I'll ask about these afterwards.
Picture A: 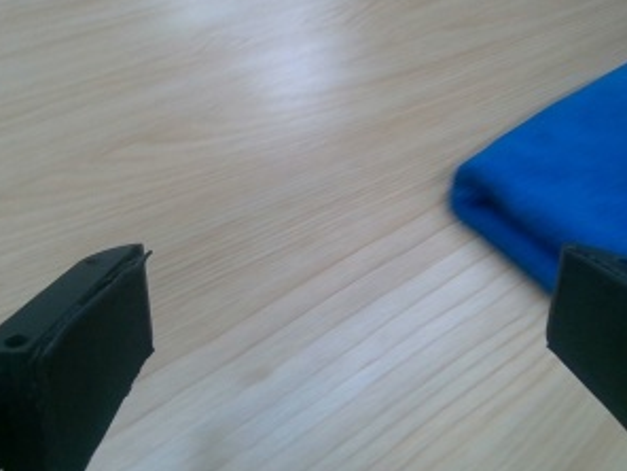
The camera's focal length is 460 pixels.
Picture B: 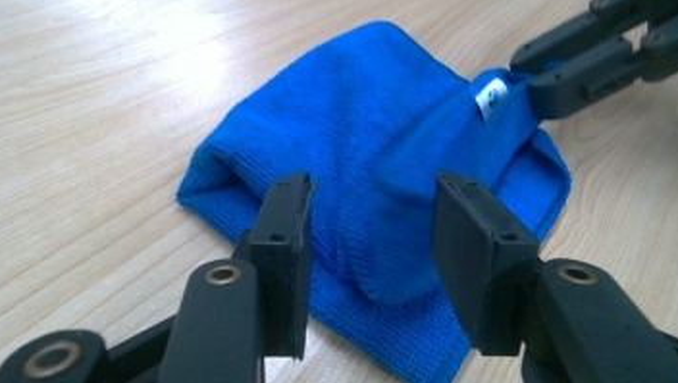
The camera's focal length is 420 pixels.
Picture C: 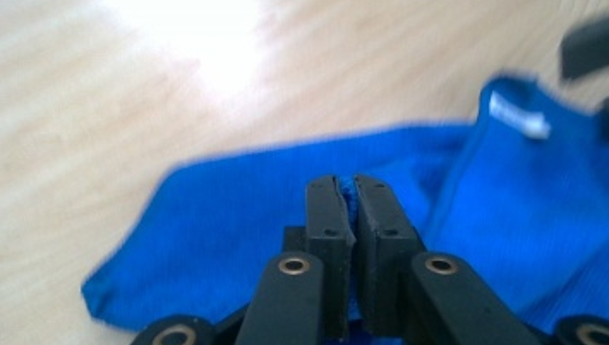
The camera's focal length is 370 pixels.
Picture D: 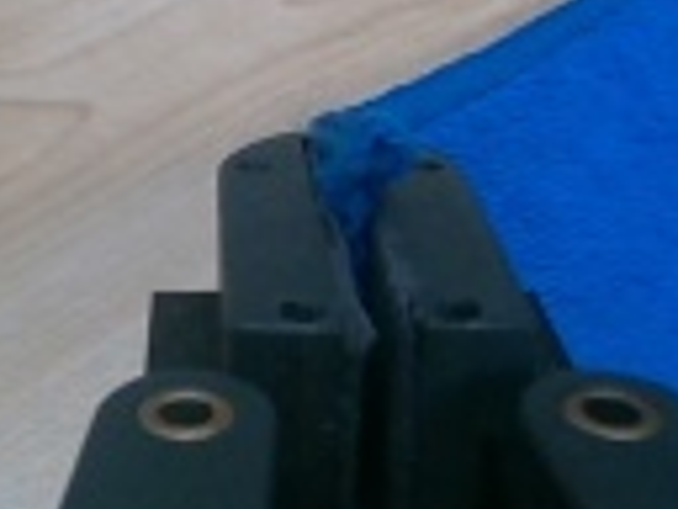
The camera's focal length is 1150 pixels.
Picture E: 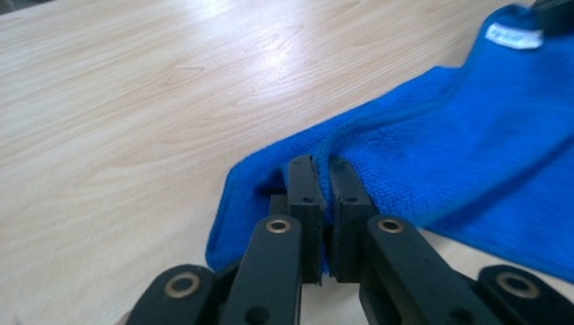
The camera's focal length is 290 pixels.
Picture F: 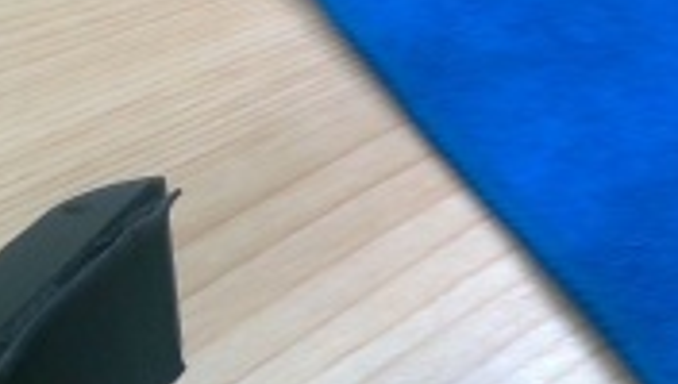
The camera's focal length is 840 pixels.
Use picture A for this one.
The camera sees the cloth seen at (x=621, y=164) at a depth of 215 millimetres.
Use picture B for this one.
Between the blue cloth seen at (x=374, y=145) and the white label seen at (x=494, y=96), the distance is 56 millimetres.
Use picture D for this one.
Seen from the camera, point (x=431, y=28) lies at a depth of 186 millimetres.
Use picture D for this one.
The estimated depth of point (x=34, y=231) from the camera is 160 millimetres.
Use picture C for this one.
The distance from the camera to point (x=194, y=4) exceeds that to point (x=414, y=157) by 100 millimetres.
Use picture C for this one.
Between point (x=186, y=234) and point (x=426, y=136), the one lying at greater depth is point (x=426, y=136).
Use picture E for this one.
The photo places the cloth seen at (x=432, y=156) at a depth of 171 millimetres.
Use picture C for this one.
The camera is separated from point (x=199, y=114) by 230 millimetres.
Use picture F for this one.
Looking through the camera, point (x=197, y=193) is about 178 millimetres away.
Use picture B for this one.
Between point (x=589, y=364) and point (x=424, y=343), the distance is 93 millimetres.
